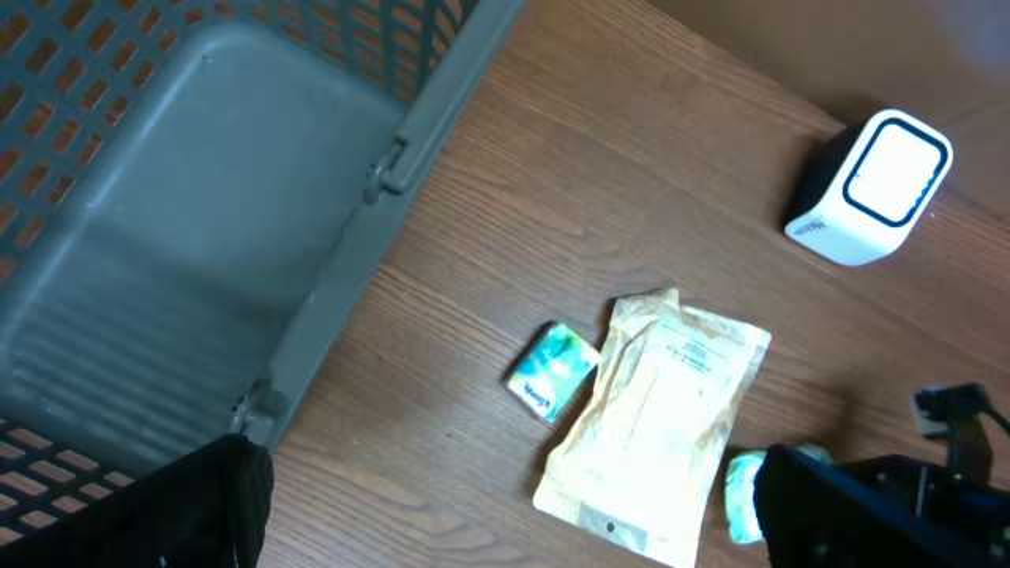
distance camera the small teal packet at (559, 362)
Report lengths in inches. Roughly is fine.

~17 in.

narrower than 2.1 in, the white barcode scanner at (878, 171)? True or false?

False.

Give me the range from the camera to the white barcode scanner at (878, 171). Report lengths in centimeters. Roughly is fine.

~46 cm.

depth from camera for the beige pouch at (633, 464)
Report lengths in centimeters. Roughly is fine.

~44 cm.

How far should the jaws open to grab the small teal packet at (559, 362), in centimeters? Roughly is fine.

~5 cm.

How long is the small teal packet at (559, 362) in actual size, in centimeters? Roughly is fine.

~7 cm.

